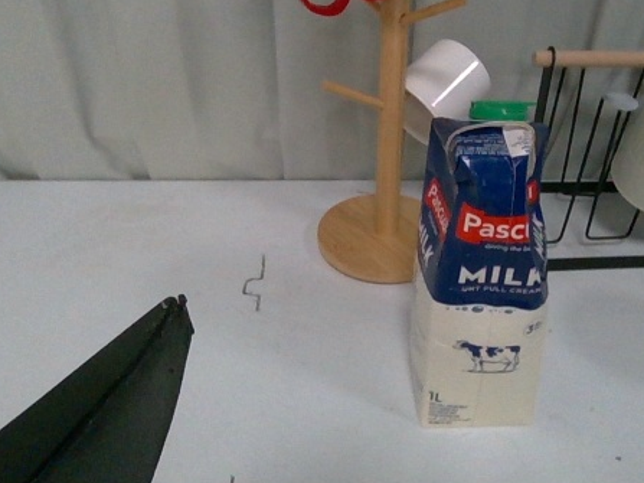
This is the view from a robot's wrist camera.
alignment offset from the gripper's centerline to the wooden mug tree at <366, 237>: left 0.4 centimeters, then down 23.3 centimeters
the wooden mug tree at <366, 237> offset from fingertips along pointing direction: 34.6 centimeters
